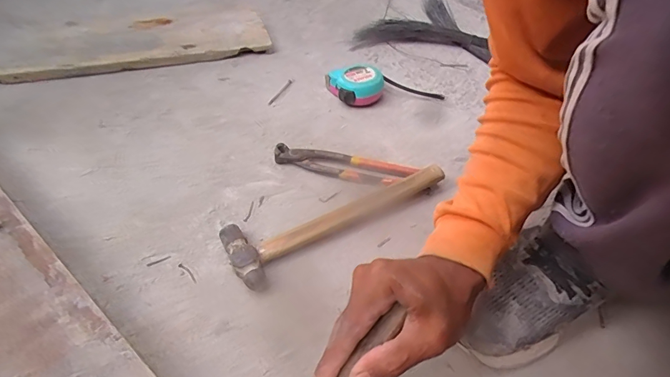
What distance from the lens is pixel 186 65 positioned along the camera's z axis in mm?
719

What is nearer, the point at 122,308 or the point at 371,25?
the point at 122,308

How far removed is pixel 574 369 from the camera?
417mm

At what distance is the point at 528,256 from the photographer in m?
0.410

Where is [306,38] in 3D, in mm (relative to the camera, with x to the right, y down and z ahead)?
(-57, -296, 800)

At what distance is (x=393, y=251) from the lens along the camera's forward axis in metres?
0.485

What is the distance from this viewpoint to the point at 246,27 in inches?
30.13

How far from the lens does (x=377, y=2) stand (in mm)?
919

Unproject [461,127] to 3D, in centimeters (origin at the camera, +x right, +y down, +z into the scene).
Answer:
(19.7, -9.6, 63.8)

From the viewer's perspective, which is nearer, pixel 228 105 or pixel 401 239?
pixel 401 239

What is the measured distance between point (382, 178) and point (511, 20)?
0.251 metres

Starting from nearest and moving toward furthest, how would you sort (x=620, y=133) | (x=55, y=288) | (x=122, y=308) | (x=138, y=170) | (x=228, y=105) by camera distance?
(x=620, y=133) < (x=55, y=288) < (x=122, y=308) < (x=138, y=170) < (x=228, y=105)

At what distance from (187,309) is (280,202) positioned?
17.1 cm

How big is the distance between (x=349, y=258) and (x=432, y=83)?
0.405m

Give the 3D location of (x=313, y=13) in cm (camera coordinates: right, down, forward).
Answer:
(-4.7, -37.2, 86.5)

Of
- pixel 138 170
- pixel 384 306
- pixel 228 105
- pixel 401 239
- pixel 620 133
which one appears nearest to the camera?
pixel 620 133

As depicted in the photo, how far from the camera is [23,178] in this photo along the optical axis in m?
0.522

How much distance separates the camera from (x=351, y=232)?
0.489 meters

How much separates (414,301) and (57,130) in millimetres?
606

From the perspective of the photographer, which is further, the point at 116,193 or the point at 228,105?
the point at 228,105

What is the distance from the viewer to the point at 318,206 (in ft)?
1.699

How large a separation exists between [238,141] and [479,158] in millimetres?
360

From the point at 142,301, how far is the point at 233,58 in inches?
18.91
